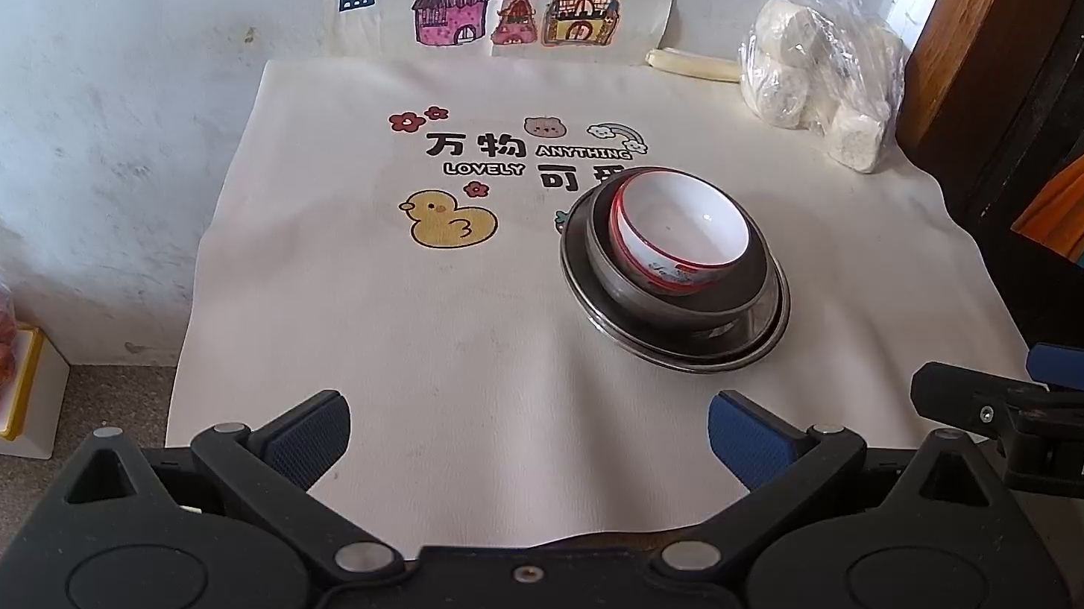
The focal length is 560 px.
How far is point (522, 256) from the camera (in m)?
0.390
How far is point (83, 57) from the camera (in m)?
0.454
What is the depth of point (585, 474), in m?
0.285
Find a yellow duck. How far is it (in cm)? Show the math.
Pixel: (437, 224)
Edges: (410, 219), (496, 219)
Apparent size = 496 - 410 = 86 px
Actual size ≈ 6.3 cm
Depth = focal length · actual size / apparent size = 560 · 6.3 / 86 = 41.0 cm
